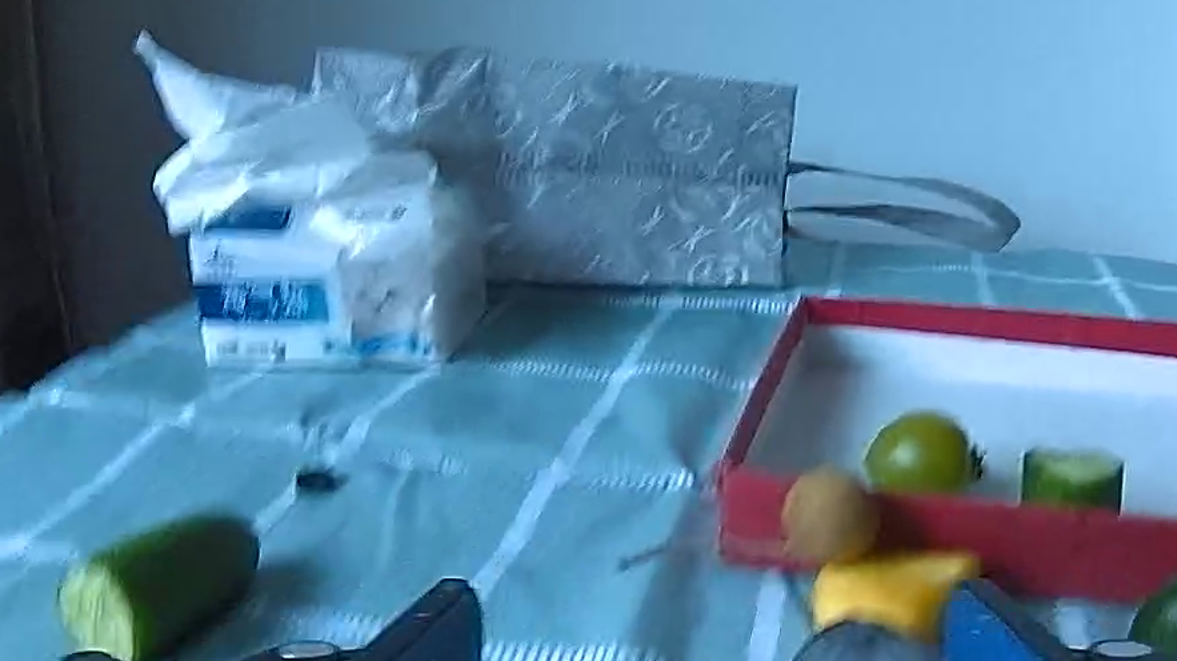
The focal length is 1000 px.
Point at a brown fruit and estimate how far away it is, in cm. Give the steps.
Position in the image: (828, 520)
Opposite edges: (781, 515), (879, 515)
Size in pixels = 879 - 781 = 98 px
True size ≈ 2.7 cm
Depth = focal length * true size / size in pixels = 1000 * 2.7 / 98 = 27.6 cm
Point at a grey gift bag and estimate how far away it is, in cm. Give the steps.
Position in the image: (591, 171)
Opposite edges: (651, 285), (674, 74)
Size in pixels = sqrt((674 - 651)^2 + (285 - 74)^2) = 212 px
True size ≈ 11.8 cm
Depth = focal length * true size / size in pixels = 1000 * 11.8 / 212 = 55.7 cm
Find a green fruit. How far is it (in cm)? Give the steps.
Position in the image: (924, 455)
Opposite edges: (867, 451), (977, 451)
Size in pixels = 977 - 867 = 110 px
True size ≈ 3.7 cm
Depth = focal length * true size / size in pixels = 1000 * 3.7 / 110 = 33.6 cm
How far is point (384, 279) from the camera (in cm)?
43.7
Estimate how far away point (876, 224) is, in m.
0.674
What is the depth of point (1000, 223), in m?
0.661
